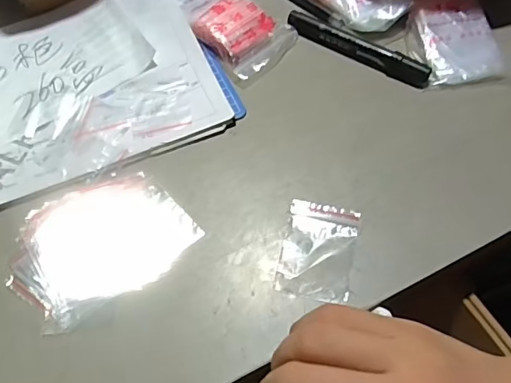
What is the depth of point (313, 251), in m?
0.317
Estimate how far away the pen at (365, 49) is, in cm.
40.1
